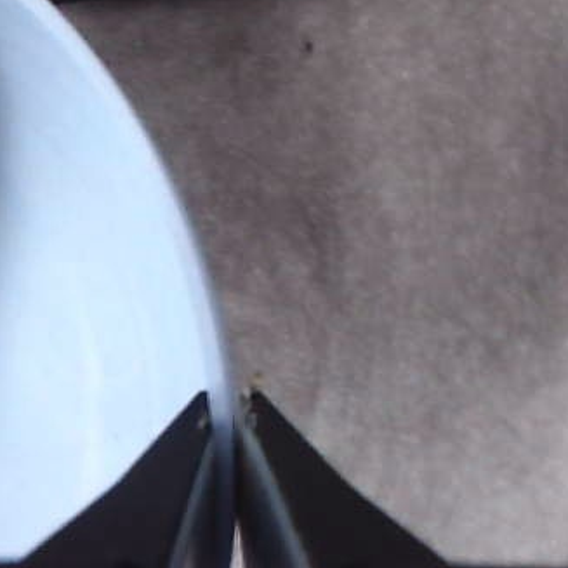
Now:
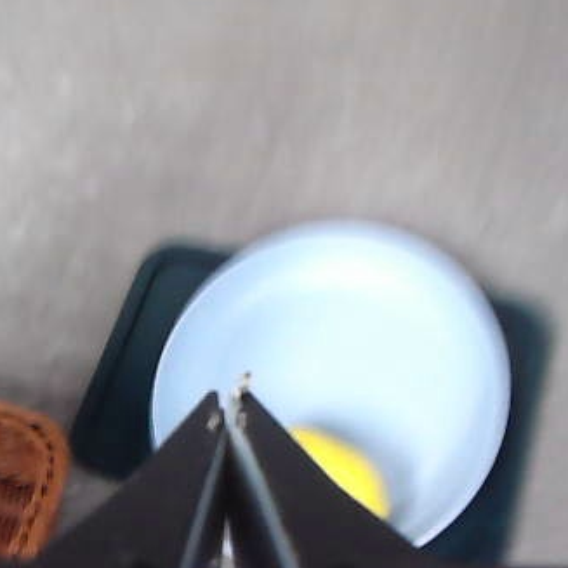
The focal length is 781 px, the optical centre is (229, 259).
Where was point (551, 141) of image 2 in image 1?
out of view
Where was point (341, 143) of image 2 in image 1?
out of view
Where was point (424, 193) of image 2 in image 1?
out of view
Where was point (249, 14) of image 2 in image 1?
out of view
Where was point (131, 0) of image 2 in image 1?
out of view
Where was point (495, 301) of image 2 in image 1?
out of view
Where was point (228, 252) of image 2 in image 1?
out of view
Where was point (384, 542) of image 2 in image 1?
on the gripper
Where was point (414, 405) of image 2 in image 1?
out of view
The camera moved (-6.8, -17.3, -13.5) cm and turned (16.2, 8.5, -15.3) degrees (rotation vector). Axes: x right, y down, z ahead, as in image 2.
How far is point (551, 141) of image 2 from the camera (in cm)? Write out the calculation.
Same point in image 1: out of view, so can't triangulate
Depth ~ 49.1 cm
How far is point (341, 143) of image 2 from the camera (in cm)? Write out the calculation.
Same point in image 1: out of view, so can't triangulate
Depth ~ 54.2 cm
